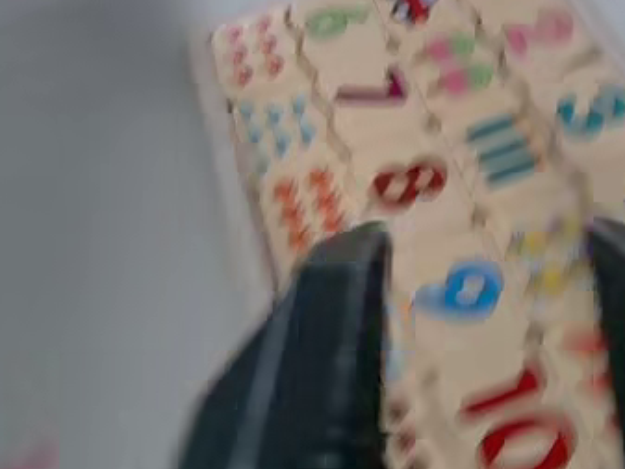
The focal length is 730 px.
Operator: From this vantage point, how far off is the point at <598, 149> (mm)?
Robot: 193 millimetres
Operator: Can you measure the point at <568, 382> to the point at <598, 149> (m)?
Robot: 0.07 metres
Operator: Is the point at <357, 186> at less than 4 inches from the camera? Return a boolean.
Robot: false
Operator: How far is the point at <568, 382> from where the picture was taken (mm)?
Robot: 163 millimetres
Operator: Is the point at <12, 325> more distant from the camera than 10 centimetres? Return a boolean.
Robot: true
